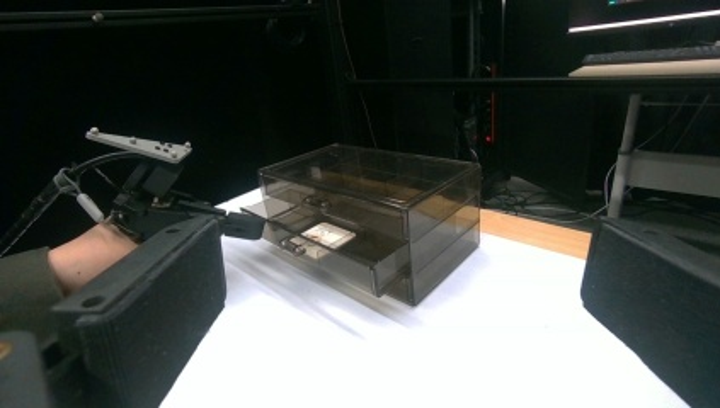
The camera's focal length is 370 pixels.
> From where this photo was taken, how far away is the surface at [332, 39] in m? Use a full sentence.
Measured from the camera, the surface at [332, 39] is 1.40m away.
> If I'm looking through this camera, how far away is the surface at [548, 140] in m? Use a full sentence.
The range from the camera to the surface at [548, 140] is 1.81m.
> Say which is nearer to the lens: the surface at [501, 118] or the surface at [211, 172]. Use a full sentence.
Of the surface at [501, 118] and the surface at [211, 172], nearest the camera position is the surface at [211, 172].
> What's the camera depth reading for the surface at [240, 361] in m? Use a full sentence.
From the lens, the surface at [240, 361] is about 0.31m away.
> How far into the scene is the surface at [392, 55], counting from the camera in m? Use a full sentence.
In camera coordinates, the surface at [392, 55] has a depth of 1.36m.
